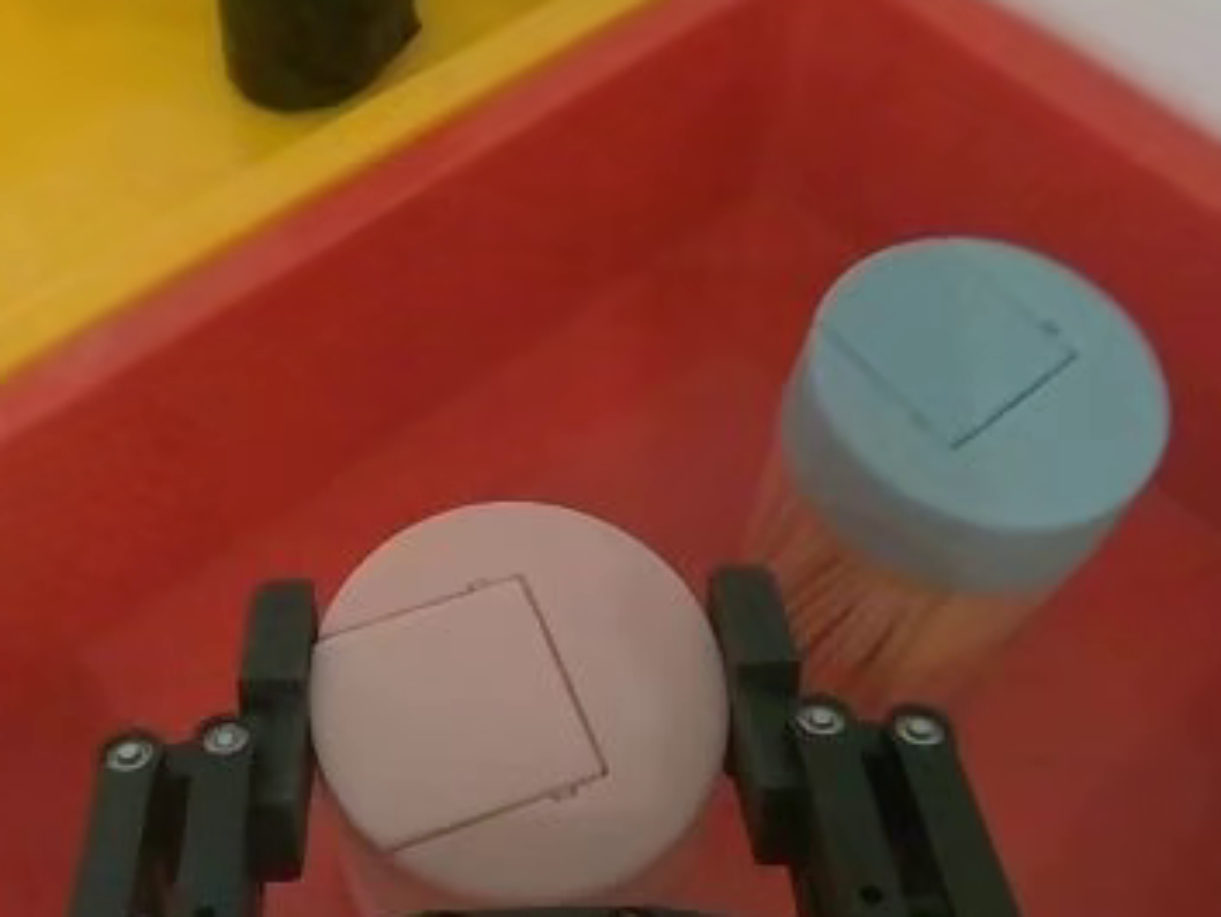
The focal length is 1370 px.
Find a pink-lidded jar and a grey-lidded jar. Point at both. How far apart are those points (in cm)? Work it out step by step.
Pink-lidded jar: pixel (503, 711), depth: about 15.3 cm
Grey-lidded jar: pixel (970, 399), depth: about 17.0 cm
Difference across the image: about 6.8 cm
Depth difference = 17.0 - 15.3 = 1.7 cm
Distance = sqrt(difference across the image^2 + depth difference^2) = sqrt(6.8^2 + 1.7^2) = 7.0 cm
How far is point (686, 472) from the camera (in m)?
0.255
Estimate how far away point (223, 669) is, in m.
0.236
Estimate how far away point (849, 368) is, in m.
0.175
